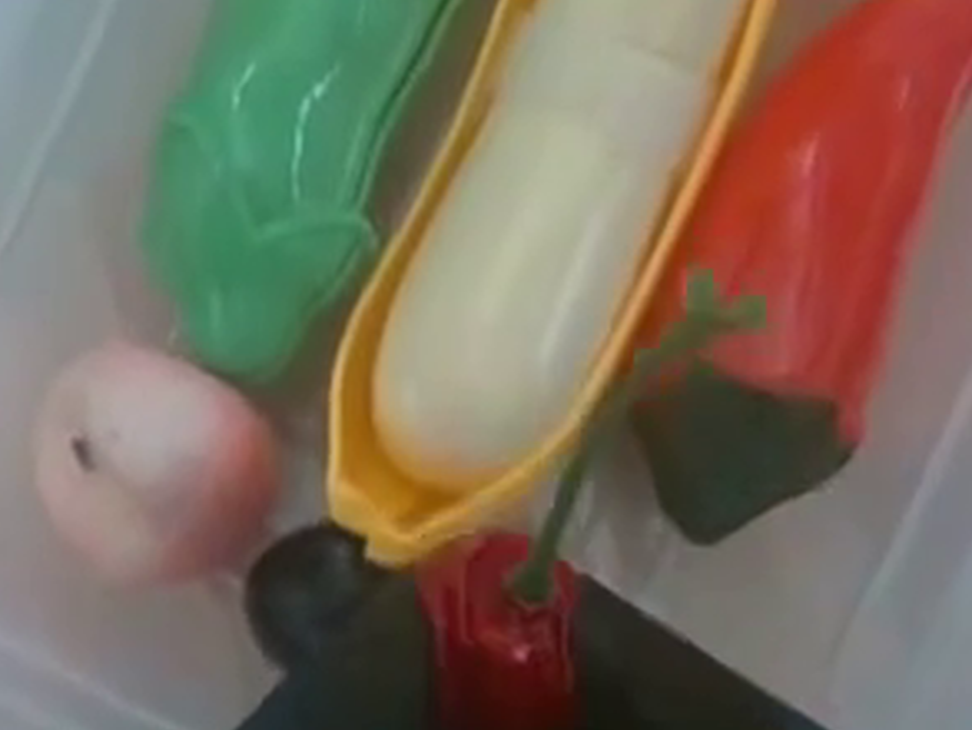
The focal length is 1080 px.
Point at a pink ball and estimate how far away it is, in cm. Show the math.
Position in the image: (157, 466)
Opposite edges: (31, 462), (280, 462)
Size in pixels = 280 − 31 = 249 px
Real size ≈ 3.2 cm
Depth = focal length × real size / size in pixels = 1080 × 3.2 / 249 = 13.9 cm
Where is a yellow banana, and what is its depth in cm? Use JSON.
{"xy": [582, 187], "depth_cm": 13.4}
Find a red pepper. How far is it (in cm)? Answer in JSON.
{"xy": [834, 187], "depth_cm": 14.0}
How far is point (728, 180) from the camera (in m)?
0.14
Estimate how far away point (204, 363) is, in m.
0.14
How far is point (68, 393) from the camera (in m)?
0.14
